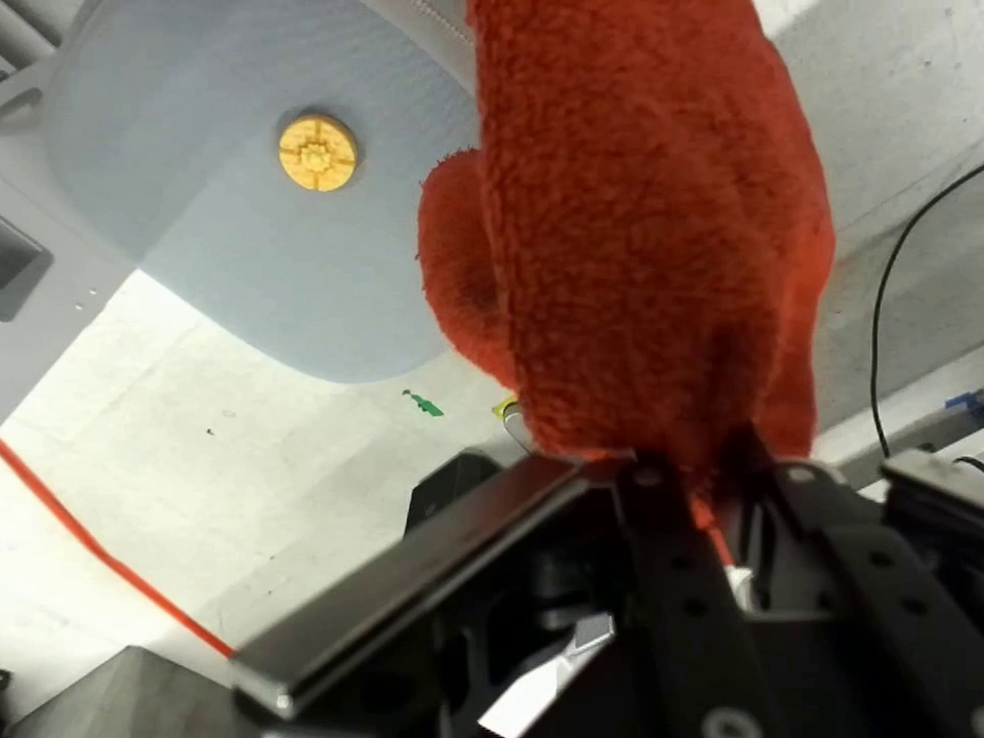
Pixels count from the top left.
**Before I do anything, I need to know how wide the round yellow disc located at [317, 145] is. Reply in plain English.**
7.2 centimetres, roughly.

